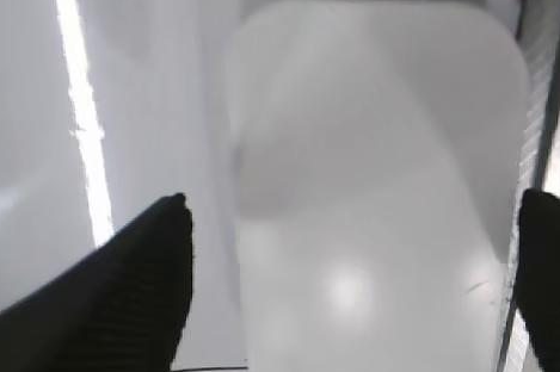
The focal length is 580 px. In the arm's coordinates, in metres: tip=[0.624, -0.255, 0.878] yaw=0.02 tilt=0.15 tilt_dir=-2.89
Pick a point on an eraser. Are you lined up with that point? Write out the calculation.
Eraser: at (367, 107)
Spot straight below the gripper: (354, 217)
Error right in the picture ≈ 0.002 m
Error up in the picture ≈ 0.026 m
Picture right, in the arm's axes = (cos(yaw), sin(yaw)) = (cos(0.02), sin(0.02)) = (1.000, 0.020)
Picture up, in the arm's axes = (-sin(yaw), cos(yaw)) = (-0.020, 1.000)
Move = error right × picture right + error up × picture up = 0.002 × (1.000, 0.020) + 0.026 × (-0.020, 1.000) = (0.001, 0.026) m
Target = tip + move = (0.624, -0.255) + (0.001, 0.026) = (0.625, -0.229) m
Distance to move = √(0.001² + 0.026²) = 0.026 m
Lined up (within 0.02 m)? 0.026 ≥ 0.02, so no
